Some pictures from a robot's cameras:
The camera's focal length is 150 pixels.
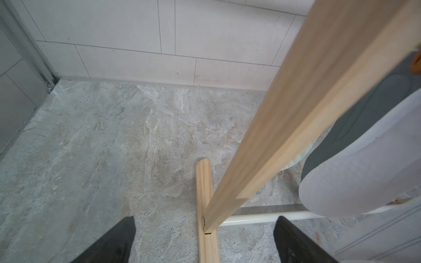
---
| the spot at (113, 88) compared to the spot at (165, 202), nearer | the spot at (165, 202) |
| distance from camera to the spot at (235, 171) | 10.2 cm |
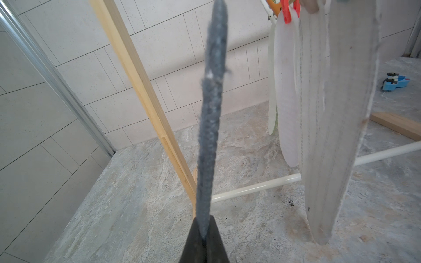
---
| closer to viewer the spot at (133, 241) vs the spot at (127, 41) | the spot at (127, 41) |
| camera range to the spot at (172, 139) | 21.0 cm |
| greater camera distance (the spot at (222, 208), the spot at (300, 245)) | the spot at (222, 208) |
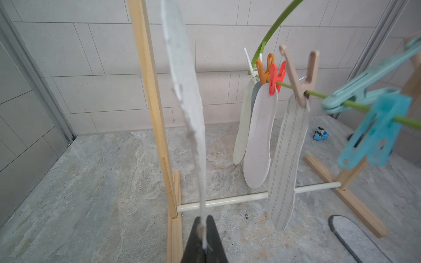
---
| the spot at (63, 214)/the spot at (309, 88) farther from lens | the spot at (63, 214) |
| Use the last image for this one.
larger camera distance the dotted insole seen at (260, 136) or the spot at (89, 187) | the spot at (89, 187) |
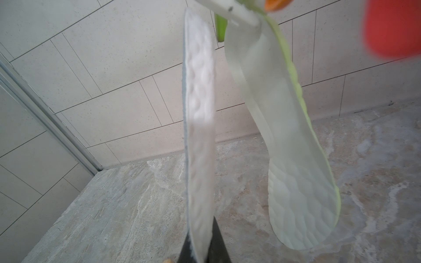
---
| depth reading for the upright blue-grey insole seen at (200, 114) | 6.1 cm |
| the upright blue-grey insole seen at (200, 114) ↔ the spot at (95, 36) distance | 38.6 cm |
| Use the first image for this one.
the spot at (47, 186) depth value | 24.5 cm |
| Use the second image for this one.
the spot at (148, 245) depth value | 26.3 cm |
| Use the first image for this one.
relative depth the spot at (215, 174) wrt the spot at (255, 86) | -19.4 cm |
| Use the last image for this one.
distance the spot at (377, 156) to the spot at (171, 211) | 33.1 cm |
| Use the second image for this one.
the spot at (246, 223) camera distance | 24.1 cm |
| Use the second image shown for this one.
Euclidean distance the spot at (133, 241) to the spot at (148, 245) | 3.9 cm |
